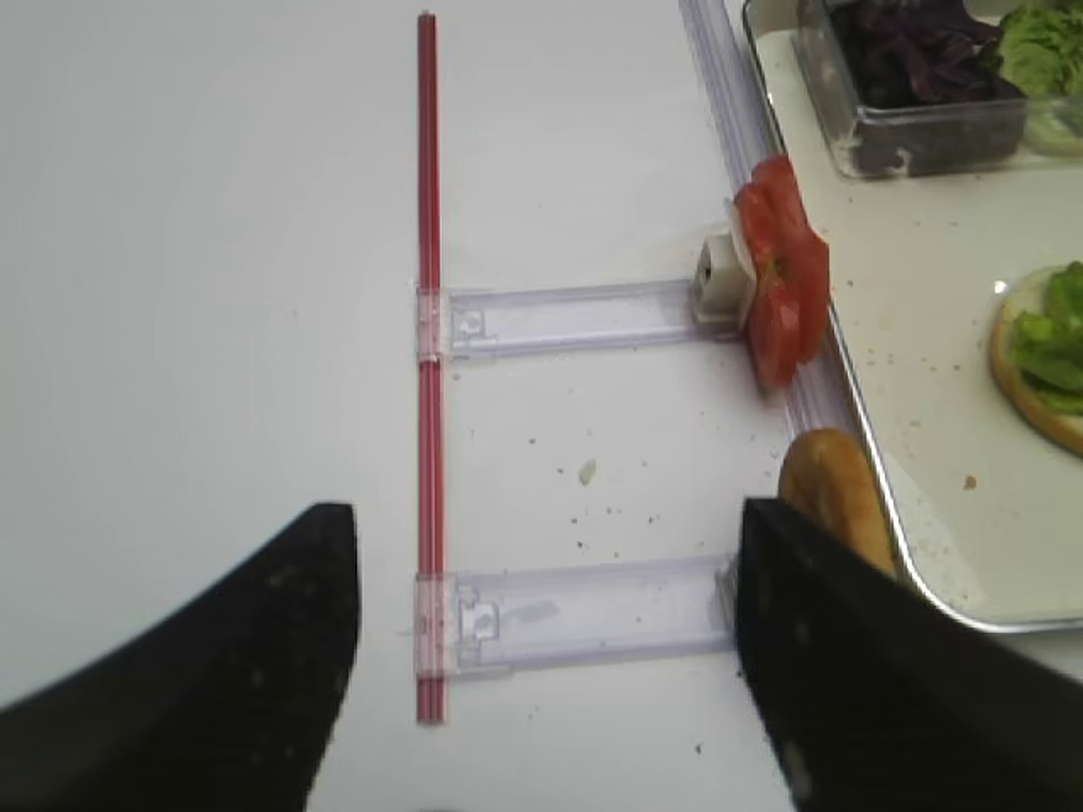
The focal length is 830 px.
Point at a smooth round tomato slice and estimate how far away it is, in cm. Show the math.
Position in the image: (772, 320)
Edge pixels: (774, 276), (774, 388)
Size in pixels = 388 - 276 = 112 px
True size ≈ 4.7 cm
Distance = focal length * true size / size in pixels = 830 * 4.7 / 112 = 34.8 cm
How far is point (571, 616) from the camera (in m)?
0.332
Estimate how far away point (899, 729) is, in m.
0.072
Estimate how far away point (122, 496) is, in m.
0.360
